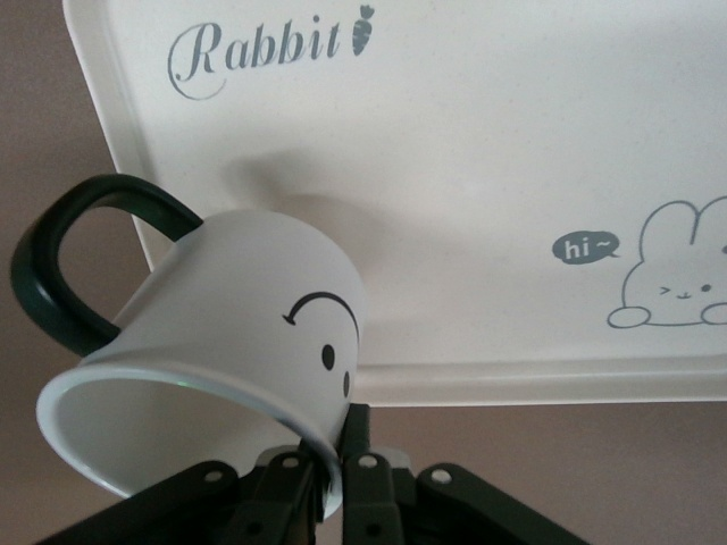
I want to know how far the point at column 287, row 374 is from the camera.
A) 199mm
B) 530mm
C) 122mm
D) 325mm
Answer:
C
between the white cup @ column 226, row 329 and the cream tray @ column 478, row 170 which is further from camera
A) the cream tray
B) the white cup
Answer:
A
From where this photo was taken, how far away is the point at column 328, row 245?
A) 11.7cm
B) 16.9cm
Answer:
B
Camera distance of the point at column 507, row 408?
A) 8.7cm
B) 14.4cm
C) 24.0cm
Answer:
C
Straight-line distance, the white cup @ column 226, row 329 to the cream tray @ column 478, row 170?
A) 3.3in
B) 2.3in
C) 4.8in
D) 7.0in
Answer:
C
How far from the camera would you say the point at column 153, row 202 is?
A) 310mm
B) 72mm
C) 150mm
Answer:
C
